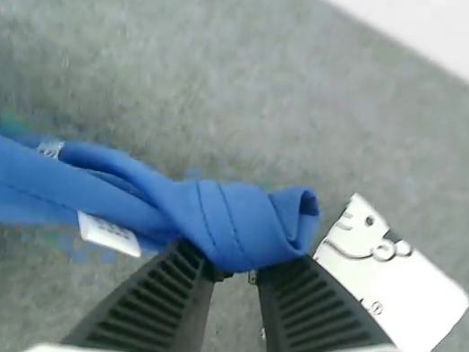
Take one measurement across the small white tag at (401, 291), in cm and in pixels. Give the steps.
Real span ≈ 15.3 cm
Endpoints: (332, 228), (447, 333)
Apparent span = √((447 - 332)² + (333 - 228)²) = 156 px
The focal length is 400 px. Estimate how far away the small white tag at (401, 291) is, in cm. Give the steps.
Depth = focal length × real span / apparent span = 400 × 15.3 / 156 = 39.2 cm
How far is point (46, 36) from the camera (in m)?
0.362
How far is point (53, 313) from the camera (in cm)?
29.9
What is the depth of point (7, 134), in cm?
32.5
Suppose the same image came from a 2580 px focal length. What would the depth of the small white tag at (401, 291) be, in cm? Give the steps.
Depth = focal length × real span / apparent span = 2580 × 15.3 / 156 = 253.0 cm
